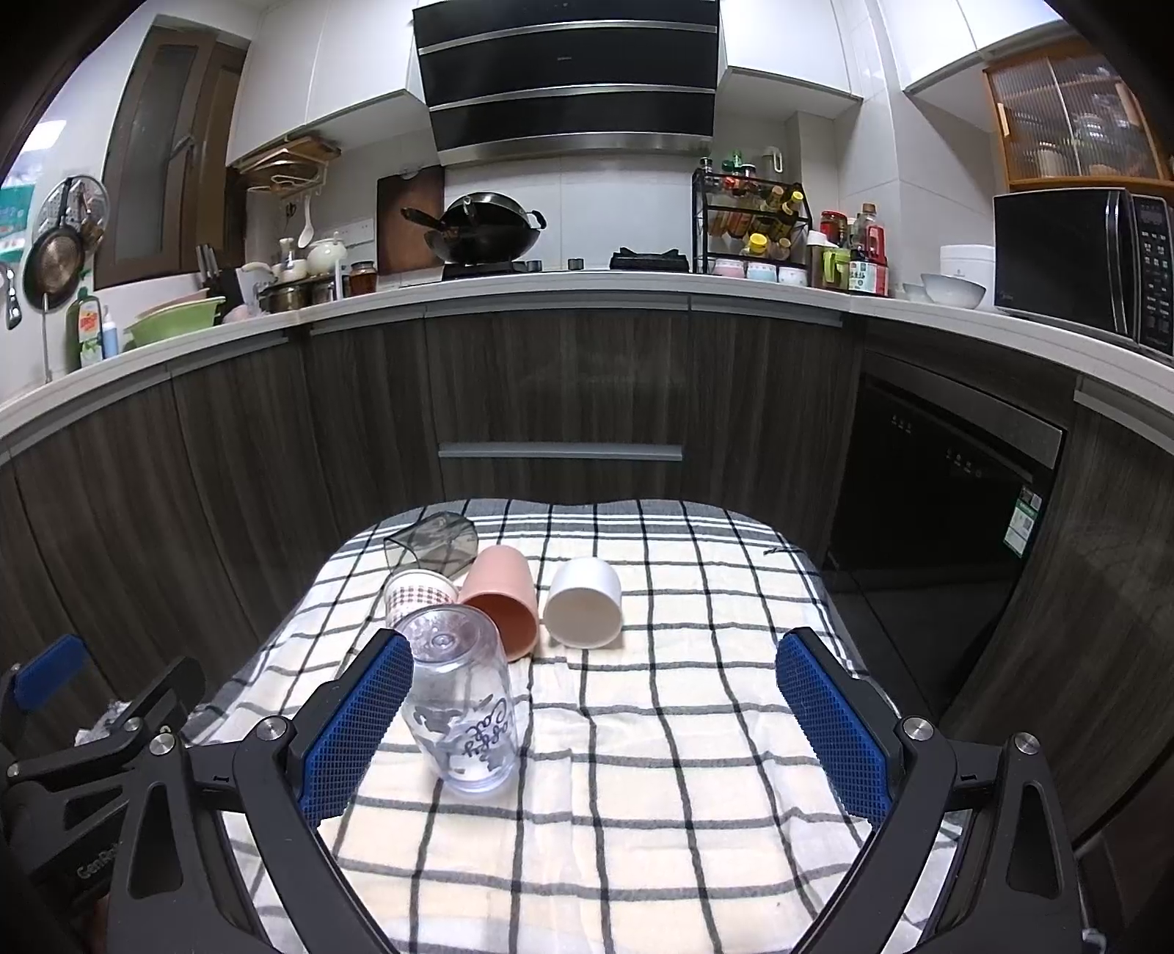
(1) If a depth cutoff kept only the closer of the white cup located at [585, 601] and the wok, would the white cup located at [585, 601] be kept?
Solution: yes
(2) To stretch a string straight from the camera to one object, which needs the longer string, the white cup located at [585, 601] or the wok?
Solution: the wok
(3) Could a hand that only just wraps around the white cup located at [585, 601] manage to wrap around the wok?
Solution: no
